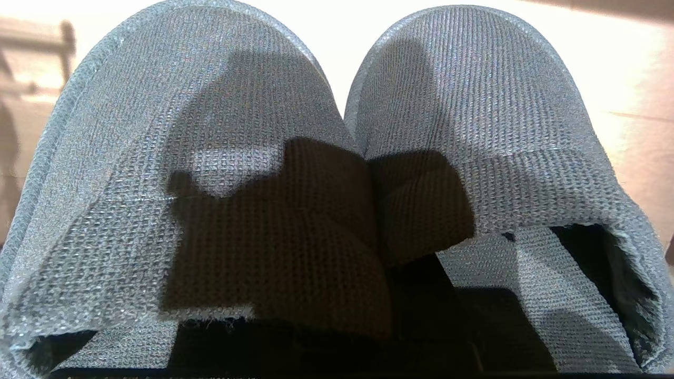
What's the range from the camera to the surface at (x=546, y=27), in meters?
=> That's 0.431 meters.
